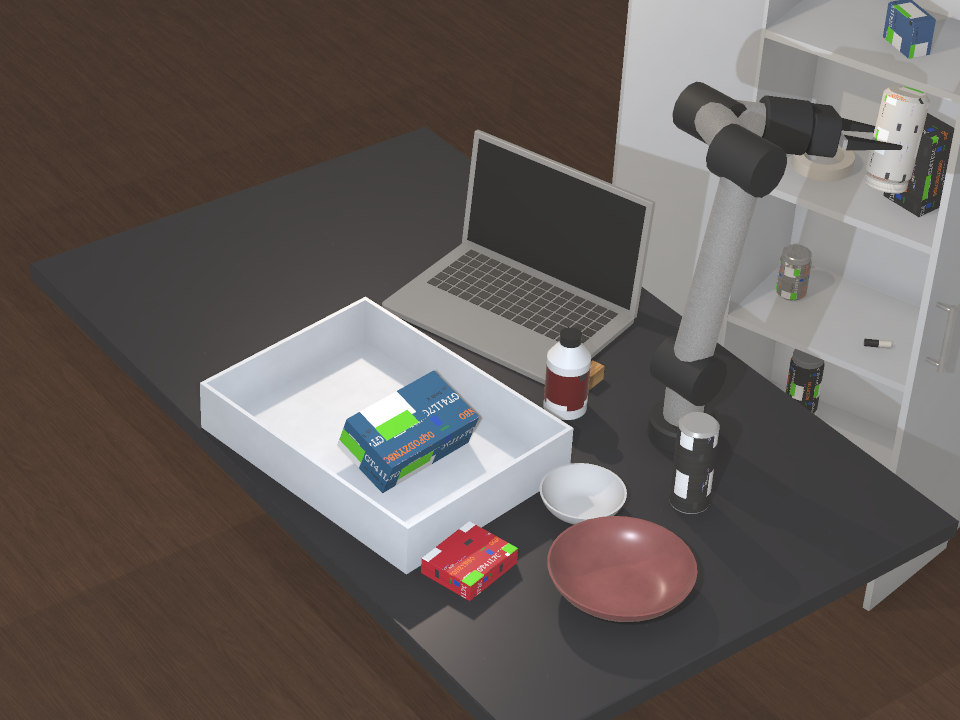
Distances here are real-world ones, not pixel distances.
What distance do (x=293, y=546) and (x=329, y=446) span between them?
123.4 cm

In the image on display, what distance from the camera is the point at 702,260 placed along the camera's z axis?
118.12 inches

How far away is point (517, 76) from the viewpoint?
5747mm

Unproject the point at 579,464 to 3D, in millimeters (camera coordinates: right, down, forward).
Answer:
(131, 137, 3045)

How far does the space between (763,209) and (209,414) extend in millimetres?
1589

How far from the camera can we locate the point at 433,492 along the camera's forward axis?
9.953 feet

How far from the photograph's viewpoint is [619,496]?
301.5cm

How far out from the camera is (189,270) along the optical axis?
342.3 centimetres

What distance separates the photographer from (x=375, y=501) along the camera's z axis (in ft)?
9.89

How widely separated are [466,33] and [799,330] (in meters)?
1.83

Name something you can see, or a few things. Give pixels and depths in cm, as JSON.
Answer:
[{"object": "can", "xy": [694, 462], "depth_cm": 296.9}, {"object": "bowl", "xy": [582, 492], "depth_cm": 304.4}]

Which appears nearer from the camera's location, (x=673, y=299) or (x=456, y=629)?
(x=456, y=629)

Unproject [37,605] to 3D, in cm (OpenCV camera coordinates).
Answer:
(-79.1, 43.9, 414.8)

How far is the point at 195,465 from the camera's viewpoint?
14.703 ft

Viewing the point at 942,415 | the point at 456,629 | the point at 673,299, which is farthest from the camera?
the point at 673,299

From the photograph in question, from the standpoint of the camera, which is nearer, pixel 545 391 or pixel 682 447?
pixel 682 447

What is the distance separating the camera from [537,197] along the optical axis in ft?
11.07

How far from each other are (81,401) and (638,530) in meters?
1.96
